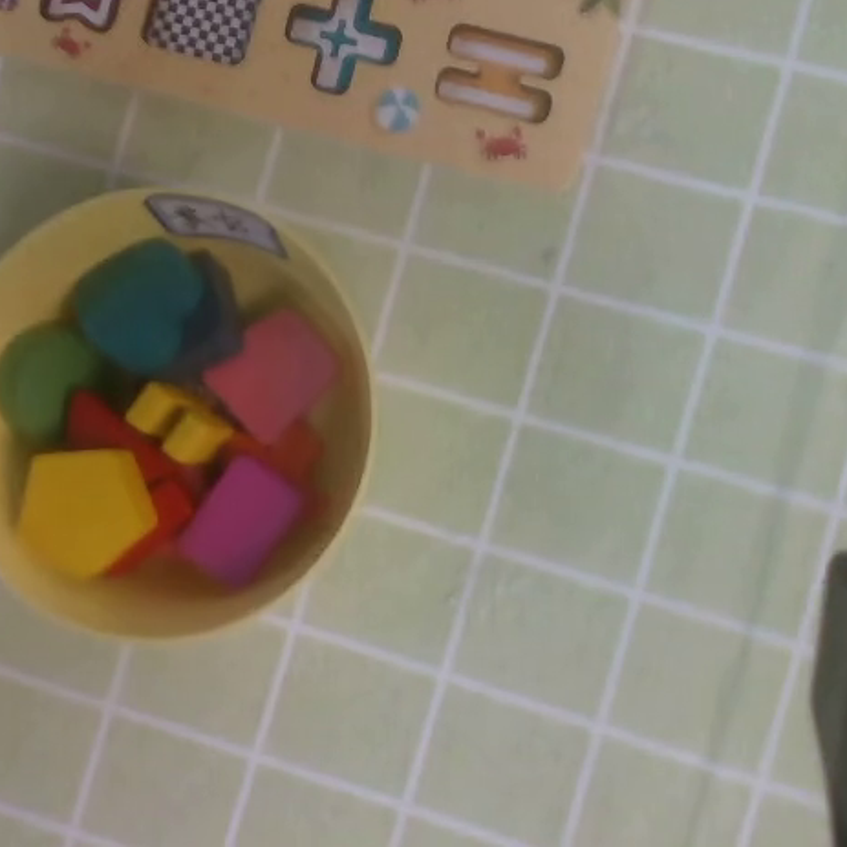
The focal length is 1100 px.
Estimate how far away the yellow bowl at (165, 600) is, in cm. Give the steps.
True size: about 12.5 cm
Edge pixels: (156, 191), (156, 637)
Size in the image = 637 - 191 = 446 px
Distance from the camera = focal length * true size / size in the image = 1100 * 12.5 / 446 = 30.8 cm
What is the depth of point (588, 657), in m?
0.329
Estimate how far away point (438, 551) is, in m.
0.337
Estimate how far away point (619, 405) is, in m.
0.332
